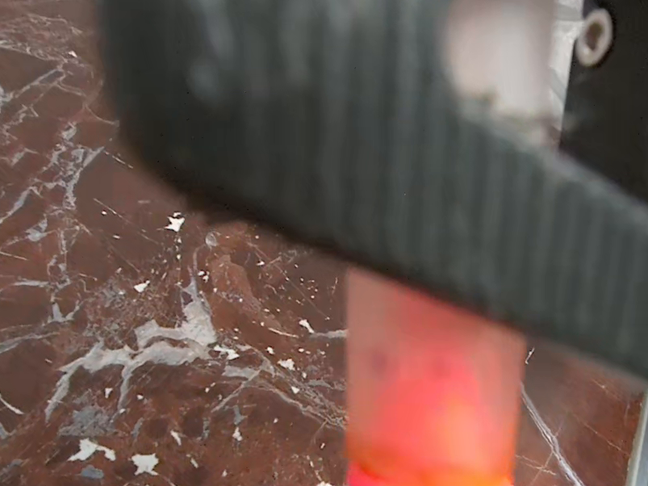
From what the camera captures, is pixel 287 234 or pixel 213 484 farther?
pixel 213 484

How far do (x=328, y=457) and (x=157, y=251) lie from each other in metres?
0.149

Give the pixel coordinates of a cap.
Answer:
(432, 398)

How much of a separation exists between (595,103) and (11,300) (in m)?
0.291

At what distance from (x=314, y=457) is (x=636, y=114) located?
23.7cm

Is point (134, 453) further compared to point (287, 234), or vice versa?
point (134, 453)

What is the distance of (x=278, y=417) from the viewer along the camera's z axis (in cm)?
28.0

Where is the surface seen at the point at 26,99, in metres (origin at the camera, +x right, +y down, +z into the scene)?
(-0.182, -0.082, 0.394)

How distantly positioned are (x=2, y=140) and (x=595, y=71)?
36.7 centimetres

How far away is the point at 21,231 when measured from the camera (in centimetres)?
32.4

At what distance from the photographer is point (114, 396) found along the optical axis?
271 mm

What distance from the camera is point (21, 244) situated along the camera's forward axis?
31.8cm

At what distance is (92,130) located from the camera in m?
0.390

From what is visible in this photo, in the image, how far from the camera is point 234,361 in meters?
0.297

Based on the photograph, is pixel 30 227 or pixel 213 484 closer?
pixel 213 484

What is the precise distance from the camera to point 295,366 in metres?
0.303

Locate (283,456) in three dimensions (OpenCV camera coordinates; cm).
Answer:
(-1.8, 9.8, 26.6)

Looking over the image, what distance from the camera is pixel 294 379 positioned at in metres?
0.297
